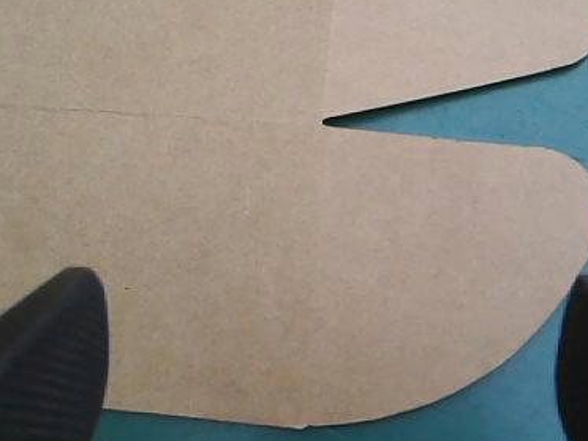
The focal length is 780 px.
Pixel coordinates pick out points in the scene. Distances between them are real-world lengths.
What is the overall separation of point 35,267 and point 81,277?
0.552 feet

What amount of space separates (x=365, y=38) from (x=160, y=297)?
0.12 metres

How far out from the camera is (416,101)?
10.94 inches

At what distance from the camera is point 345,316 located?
262 mm

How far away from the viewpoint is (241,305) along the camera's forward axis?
0.872 ft

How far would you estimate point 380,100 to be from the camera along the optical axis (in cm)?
27.8

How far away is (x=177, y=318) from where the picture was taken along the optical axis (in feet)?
0.88

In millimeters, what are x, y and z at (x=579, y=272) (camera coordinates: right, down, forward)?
(94, 17, 259)

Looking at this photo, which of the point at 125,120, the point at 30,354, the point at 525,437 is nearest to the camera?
the point at 30,354

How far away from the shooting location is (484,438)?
0.824 ft

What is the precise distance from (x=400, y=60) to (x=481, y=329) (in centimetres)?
9.8

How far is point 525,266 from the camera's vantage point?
0.26m

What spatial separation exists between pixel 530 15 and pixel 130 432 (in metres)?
0.20

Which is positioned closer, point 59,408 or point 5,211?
point 59,408

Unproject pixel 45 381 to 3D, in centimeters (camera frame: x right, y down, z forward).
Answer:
(-3.1, 2.0, 10.3)

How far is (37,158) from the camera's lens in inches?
11.20

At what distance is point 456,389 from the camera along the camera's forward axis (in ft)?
0.83

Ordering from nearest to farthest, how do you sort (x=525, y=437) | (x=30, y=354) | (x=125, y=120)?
1. (x=30, y=354)
2. (x=525, y=437)
3. (x=125, y=120)

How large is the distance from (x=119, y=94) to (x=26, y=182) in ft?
0.15

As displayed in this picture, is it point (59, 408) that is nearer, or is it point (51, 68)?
point (59, 408)

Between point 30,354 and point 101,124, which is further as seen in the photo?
point 101,124

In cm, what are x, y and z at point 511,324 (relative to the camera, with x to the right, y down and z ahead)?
(7.0, 3.3, 25.7)

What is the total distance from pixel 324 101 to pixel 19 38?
0.12m
